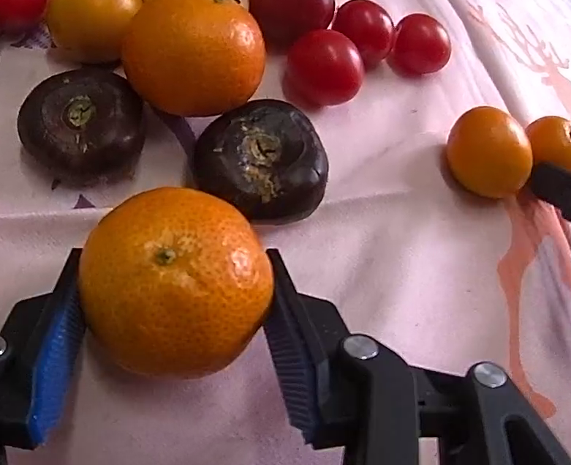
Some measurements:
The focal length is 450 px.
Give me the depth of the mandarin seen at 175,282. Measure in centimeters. 8.8 centimeters.
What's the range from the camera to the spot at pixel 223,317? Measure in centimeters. 9.2 centimeters.
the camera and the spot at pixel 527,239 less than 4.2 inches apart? No.
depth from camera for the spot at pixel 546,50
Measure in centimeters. 26.8 centimeters.
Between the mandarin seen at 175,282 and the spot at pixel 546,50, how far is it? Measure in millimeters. 310 millimeters.
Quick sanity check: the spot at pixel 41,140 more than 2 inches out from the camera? Yes.
